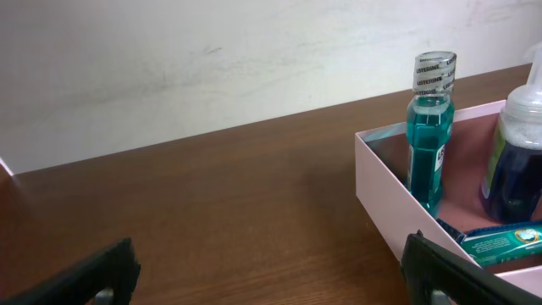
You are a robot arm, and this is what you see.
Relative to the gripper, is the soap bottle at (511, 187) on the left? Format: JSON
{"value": false}

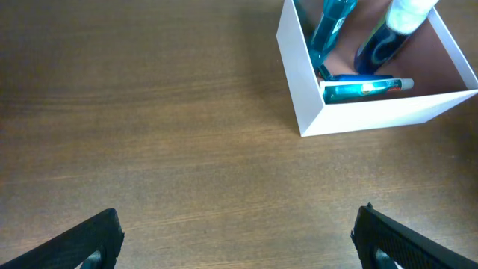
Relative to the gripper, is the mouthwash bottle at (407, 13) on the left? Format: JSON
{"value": false}

